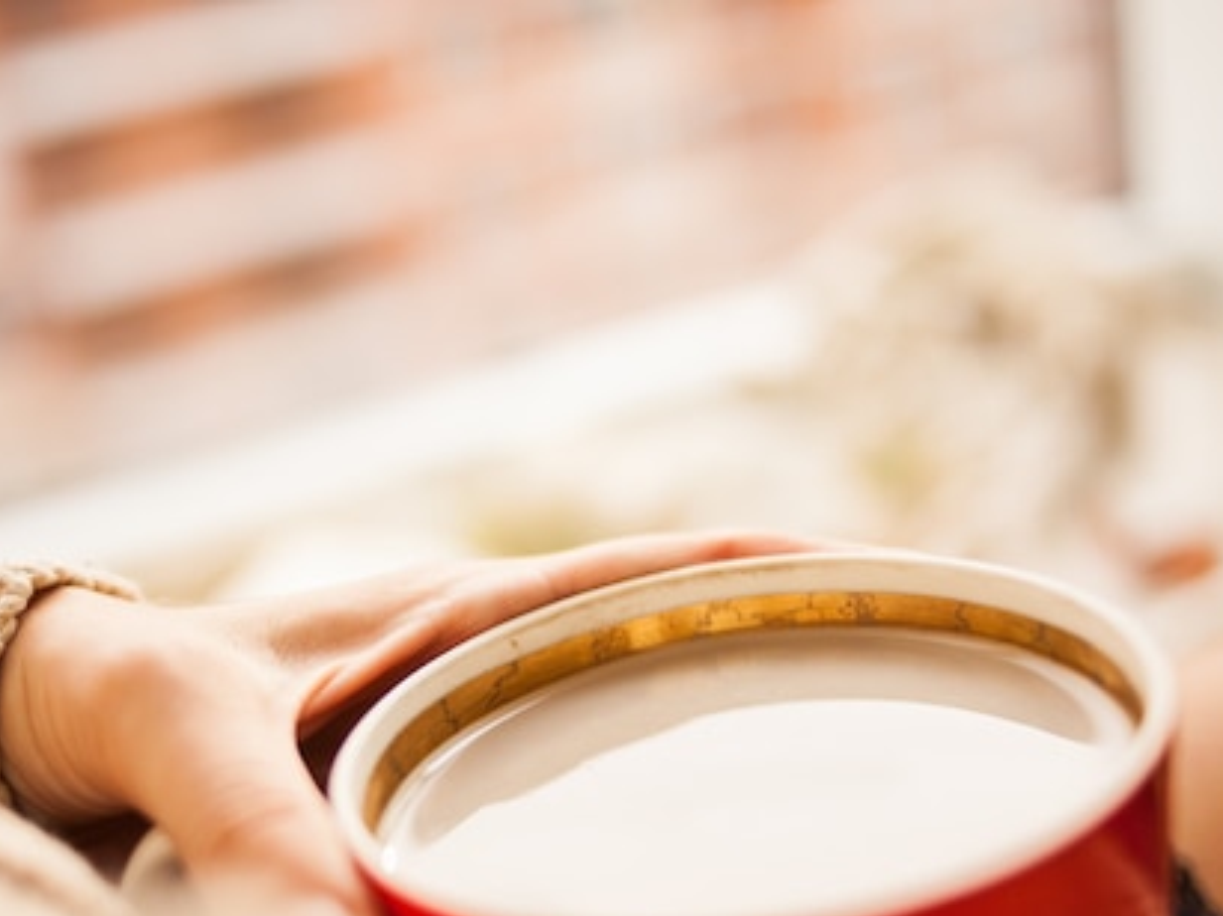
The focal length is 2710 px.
The camera depth at the white liquid in bowl at (757, 777) is 388 millimetres.
Measured along its longest side, the white liquid in bowl at (757, 777) is about 108 millimetres.
